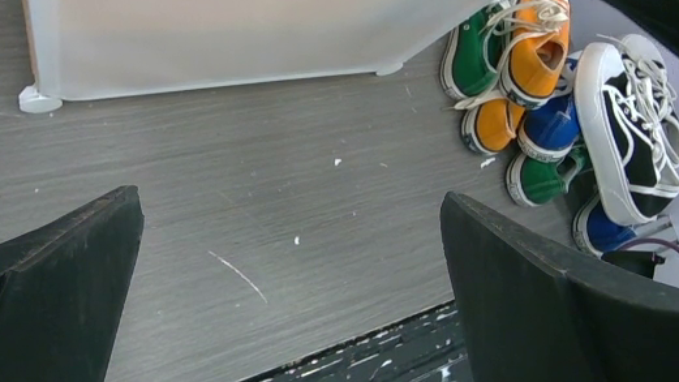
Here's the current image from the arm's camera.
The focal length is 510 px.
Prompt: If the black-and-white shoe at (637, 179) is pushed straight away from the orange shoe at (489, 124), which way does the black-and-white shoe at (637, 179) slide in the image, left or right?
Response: right

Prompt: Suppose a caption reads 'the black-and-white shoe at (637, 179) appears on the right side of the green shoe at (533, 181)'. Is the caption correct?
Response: yes

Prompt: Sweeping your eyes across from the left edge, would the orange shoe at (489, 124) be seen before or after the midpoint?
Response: after

